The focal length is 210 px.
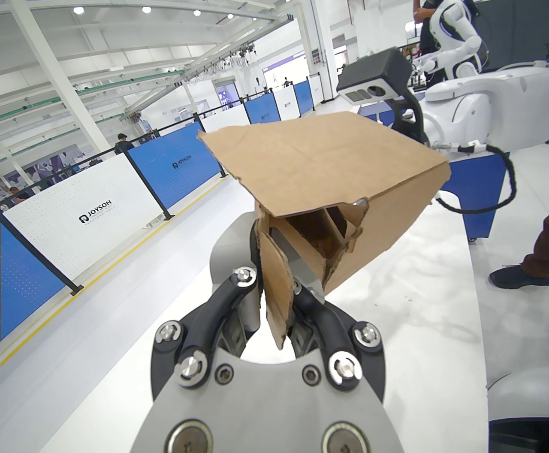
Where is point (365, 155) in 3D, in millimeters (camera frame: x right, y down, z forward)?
(50, -38, 102)

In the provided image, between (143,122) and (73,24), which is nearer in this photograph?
(73,24)

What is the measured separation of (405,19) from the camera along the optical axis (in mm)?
4507

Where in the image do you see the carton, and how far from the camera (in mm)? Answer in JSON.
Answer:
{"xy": [333, 171], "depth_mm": 92}

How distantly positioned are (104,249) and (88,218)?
0.396 meters

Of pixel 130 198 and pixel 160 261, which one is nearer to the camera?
pixel 160 261

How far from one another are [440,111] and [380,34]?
738.0cm

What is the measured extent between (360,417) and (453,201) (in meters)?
0.618

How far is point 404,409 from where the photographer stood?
0.230m

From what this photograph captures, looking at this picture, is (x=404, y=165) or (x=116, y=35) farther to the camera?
(x=116, y=35)

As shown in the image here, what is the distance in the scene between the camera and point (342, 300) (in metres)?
0.378

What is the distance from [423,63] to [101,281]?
3518 millimetres

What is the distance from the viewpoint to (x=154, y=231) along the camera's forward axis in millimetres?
2759

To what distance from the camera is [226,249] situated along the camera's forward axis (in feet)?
0.351

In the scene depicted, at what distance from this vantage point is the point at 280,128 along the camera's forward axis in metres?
0.121

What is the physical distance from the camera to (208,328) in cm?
7.1

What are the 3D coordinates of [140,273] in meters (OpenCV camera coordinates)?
(-1.257, 0.425, 2.009)

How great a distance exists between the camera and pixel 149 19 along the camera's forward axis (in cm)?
405.9
